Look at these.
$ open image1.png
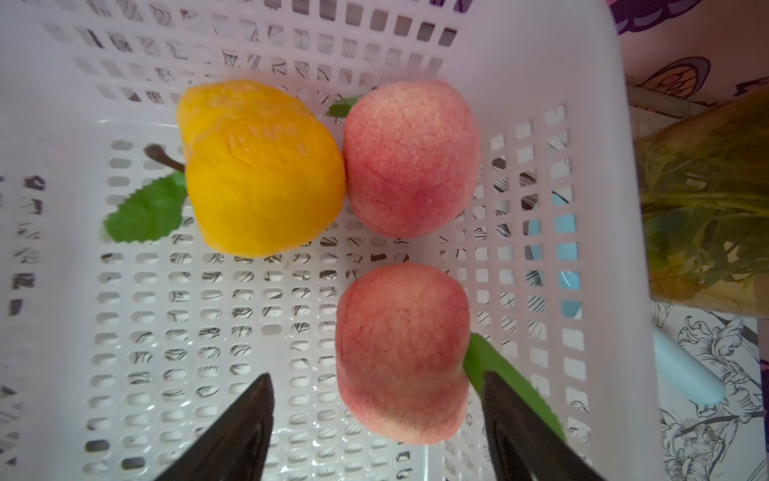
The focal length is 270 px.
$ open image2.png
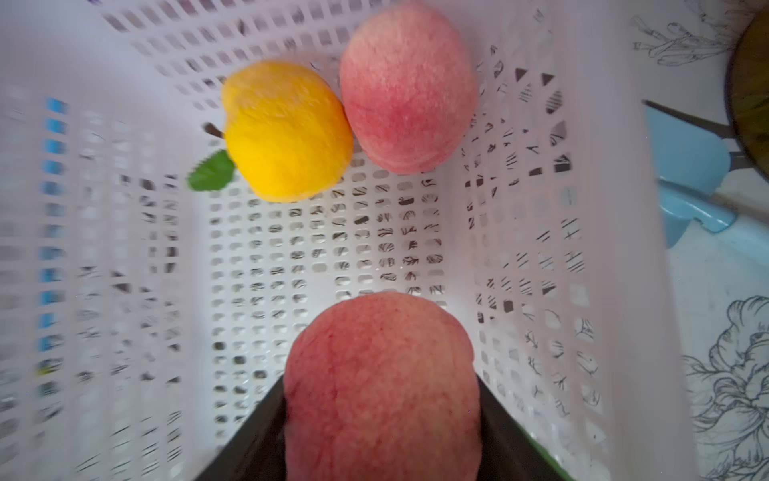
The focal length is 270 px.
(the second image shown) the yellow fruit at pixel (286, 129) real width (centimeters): 6.1
